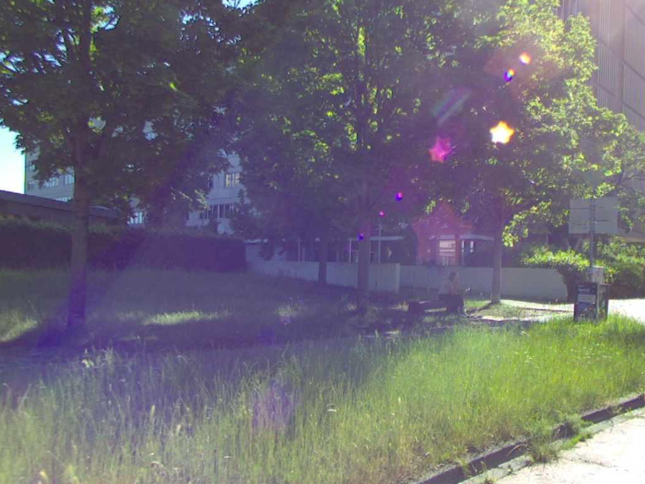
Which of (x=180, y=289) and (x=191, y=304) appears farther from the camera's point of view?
(x=180, y=289)

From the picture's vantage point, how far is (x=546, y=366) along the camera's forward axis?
6.86 metres

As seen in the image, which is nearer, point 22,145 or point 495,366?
point 495,366

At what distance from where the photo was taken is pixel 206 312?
13.4m

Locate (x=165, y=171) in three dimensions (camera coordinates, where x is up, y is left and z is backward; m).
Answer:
(1.00, 2.31, -9.08)

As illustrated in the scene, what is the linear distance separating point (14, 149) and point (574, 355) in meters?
8.85

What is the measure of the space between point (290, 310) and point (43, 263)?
14.5 metres

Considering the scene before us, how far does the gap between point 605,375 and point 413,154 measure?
20.1 ft

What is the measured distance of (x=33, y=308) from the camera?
1278 centimetres

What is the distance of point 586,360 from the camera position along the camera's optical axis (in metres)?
7.04

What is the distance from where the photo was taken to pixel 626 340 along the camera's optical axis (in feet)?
32.0

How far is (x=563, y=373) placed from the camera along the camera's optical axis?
6628 mm

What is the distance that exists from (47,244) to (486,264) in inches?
752

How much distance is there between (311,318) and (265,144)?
3686mm

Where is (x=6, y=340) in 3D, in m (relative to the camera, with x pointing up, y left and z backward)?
(-1.41, 4.68, -8.99)

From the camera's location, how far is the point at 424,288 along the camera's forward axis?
2870 cm

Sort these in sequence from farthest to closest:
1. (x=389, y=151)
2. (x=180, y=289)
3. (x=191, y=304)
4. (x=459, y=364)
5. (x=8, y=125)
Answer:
(x=180, y=289), (x=191, y=304), (x=389, y=151), (x=8, y=125), (x=459, y=364)

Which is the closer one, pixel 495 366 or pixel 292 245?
pixel 495 366

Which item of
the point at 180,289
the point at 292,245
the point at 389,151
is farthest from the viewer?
the point at 292,245

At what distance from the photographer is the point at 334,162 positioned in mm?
14371

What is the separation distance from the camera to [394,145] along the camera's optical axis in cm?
1349

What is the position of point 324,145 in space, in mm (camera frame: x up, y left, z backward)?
(2262, -51, -15285)

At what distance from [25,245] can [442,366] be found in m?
21.2
